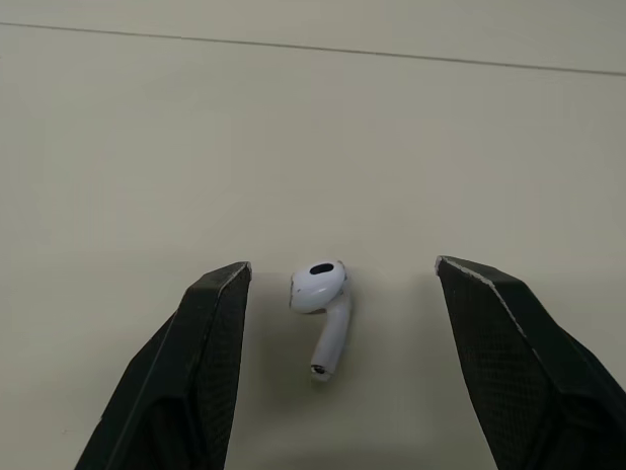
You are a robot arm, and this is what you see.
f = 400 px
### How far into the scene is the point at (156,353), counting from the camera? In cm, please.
That's 6 centimetres.

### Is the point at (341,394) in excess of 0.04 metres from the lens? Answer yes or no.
Yes.

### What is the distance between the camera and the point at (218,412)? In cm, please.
Roughly 7 centimetres.

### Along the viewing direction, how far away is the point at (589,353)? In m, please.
It's 0.06 metres away.

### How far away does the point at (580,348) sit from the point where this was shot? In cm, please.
I'd estimate 6 centimetres.

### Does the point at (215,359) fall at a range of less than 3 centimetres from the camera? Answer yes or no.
No.

